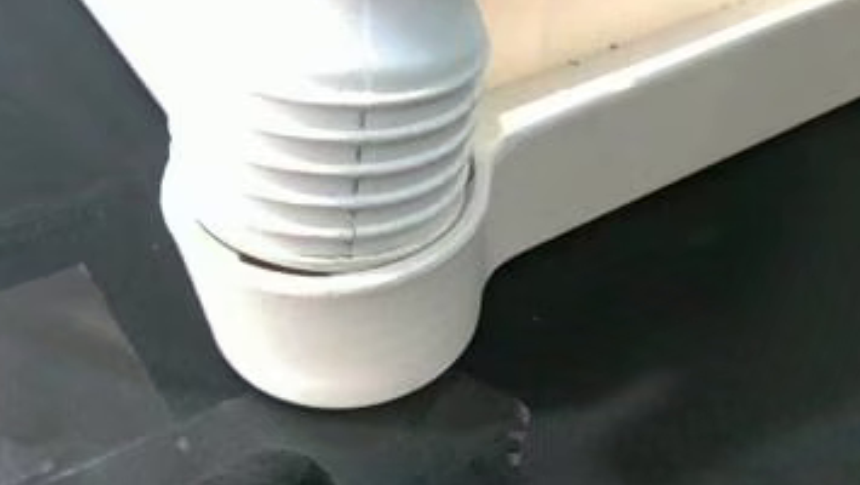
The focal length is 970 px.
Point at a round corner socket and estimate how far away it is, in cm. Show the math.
Location: (364, 335)
Endpoints: (194, 285), (479, 294)
Apparent size = √((479 - 194)² + (294 - 285)²) = 285 px
Real size ≈ 4.7 cm
Distance from the camera = focal length × real size / apparent size = 970 × 4.7 / 285 = 16.0 cm
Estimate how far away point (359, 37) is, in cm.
12.3
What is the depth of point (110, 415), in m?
0.17
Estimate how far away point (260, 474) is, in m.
0.09
